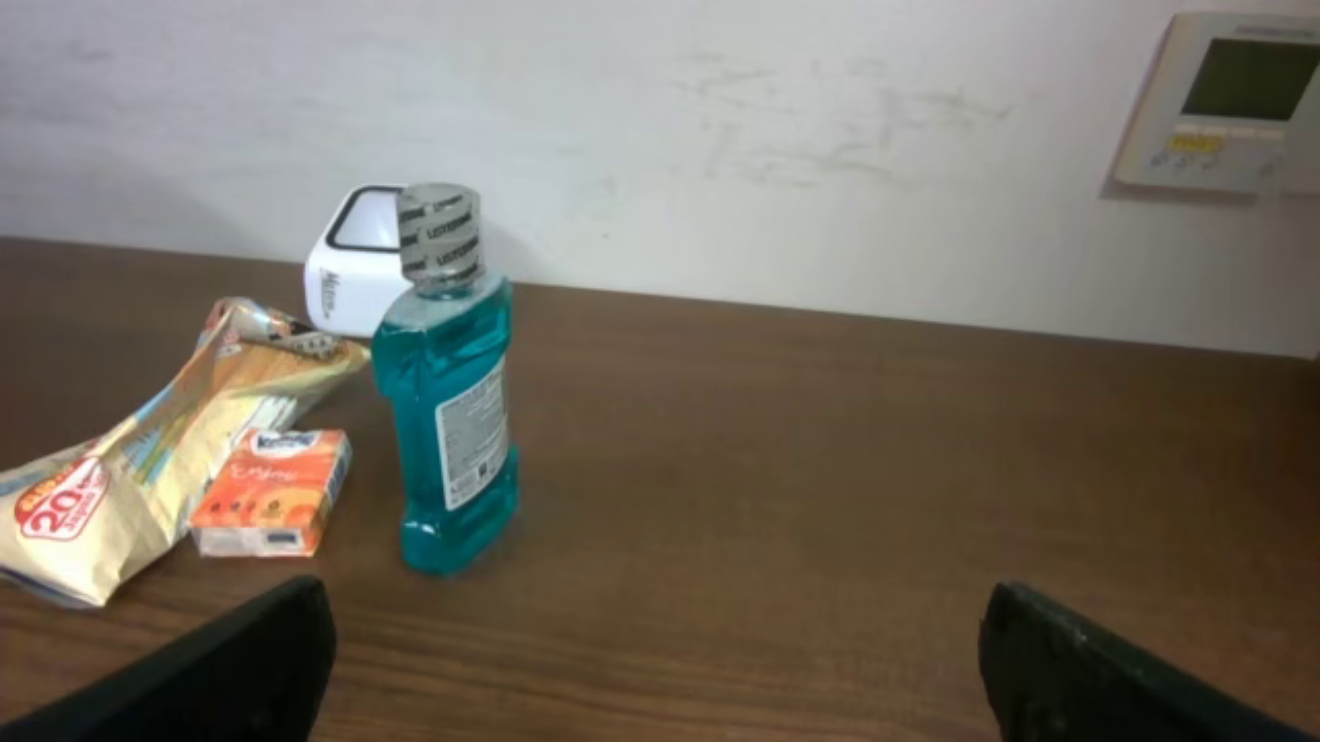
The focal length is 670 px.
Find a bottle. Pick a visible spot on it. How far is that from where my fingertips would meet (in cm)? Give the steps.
Where the fingertips would meet: at (652, 614), depth ~ 9.5 cm
Bottle: at (442, 336), depth ~ 26.2 cm
Ahead = object depth - fingertip depth = 26.2 - 9.5 = 16.7 cm
Right of the fingertips ~ -8.3 cm
Down from the fingertips ~ -4.7 cm
Straight-line distance = sqrt(ahead**2 + right**2 + down**2) = sqrt(16.7**2 + (-8.3)**2 + (-4.7)**2) = 19.2 cm
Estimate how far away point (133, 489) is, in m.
0.30
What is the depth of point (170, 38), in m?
0.56
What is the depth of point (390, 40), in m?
0.55
